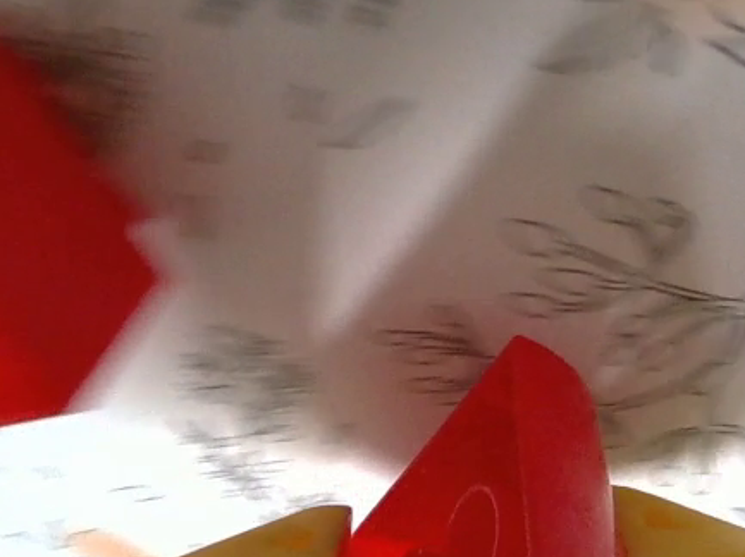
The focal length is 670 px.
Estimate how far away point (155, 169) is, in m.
0.072
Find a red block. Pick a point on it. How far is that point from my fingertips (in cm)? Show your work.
Where the fingertips would meet: pixel (467, 528), depth ~ 9.3 cm
Red block: pixel (28, 277), depth ~ 5.8 cm
Ahead = object depth - fingertip depth = 5.8 - 9.3 = -3.5 cm
Right of the fingertips ~ -3.9 cm
Down from the fingertips ~ -3.5 cm
Distance = sqrt(ahead**2 + right**2 + down**2) = sqrt((-3.5)**2 + (-3.9)**2 + (-3.5)**2) = 6.3 cm
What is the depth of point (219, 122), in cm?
6.8
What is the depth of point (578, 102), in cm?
6.3
